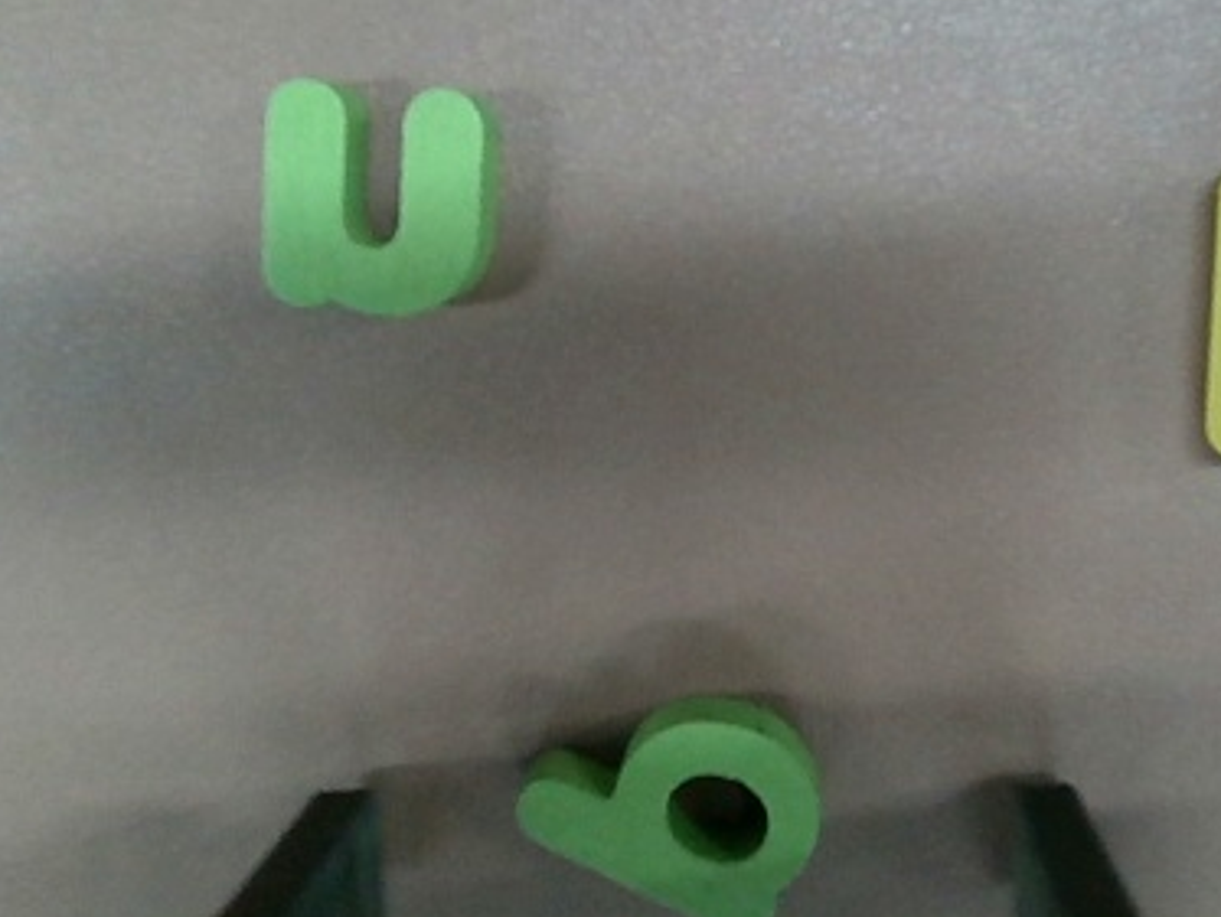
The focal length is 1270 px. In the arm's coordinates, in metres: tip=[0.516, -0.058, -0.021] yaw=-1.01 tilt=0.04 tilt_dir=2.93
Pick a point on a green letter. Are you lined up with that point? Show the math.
Green letter: at (677, 810)
Going straight down, the gripper lands at: (697, 823)
Offset right in the image ≈ 0.000 m
Offset up in the image ≈ 0.011 m
Image right, in the arm's axes = (cos(yaw), sin(yaw)) = (cos(-1.01), sin(-1.01)) = (0.532, -0.847)
Image up, in the arm's axes = (-sin(yaw), cos(yaw)) = (0.847, 0.532)
Move = offset right × image right + offset up × image up = 0.000 × (0.532, -0.847) + 0.011 × (0.847, 0.532) = (0.009, 0.006) m
New position = tip + move = (0.516, -0.058) + (0.009, 0.006) = (0.525, -0.052) m
Distance to move = √(0.009² + 0.006²) = 0.011 m
Lined up (within 0.02 m)? 0.011 < 0.02, so yes
